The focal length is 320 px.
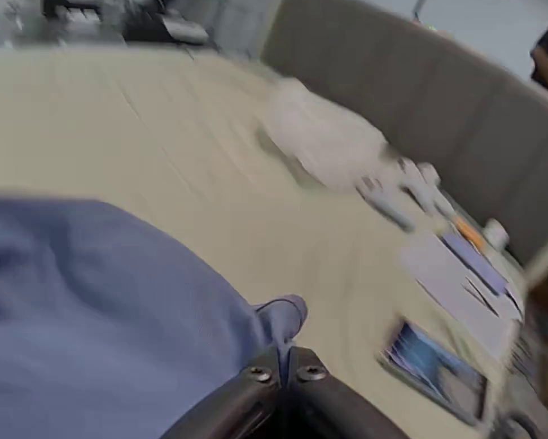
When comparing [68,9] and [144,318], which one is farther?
[68,9]

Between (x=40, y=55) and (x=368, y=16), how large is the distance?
864mm

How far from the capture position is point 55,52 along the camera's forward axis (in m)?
0.61

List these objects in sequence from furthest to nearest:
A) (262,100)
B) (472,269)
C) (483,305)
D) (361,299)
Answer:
1. (262,100)
2. (472,269)
3. (483,305)
4. (361,299)

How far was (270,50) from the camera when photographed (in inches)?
40.28

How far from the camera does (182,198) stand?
0.37 m

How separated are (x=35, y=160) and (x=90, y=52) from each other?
1.789ft

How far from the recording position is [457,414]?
25.1 cm

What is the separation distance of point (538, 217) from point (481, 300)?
12.34 inches

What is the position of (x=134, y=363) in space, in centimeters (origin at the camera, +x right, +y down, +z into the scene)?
(-9.0, 9.2, 18.1)

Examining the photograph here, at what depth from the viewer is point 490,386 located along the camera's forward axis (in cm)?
29.0

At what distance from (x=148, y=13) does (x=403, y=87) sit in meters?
2.26

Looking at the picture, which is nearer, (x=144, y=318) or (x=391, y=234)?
(x=144, y=318)

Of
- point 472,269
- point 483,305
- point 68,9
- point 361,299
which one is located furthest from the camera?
point 68,9

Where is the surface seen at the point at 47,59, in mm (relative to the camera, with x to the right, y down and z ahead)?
(-542, -374, 573)

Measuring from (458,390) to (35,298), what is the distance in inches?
15.72

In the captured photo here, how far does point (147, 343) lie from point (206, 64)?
0.86 meters

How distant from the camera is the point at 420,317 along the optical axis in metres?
0.35

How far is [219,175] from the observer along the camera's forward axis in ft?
1.43

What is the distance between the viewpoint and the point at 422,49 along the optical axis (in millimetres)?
664

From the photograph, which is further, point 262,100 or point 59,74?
point 262,100

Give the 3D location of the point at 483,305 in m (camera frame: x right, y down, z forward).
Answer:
(0.321, 0.136, 0.414)

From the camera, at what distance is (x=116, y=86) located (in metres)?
0.56
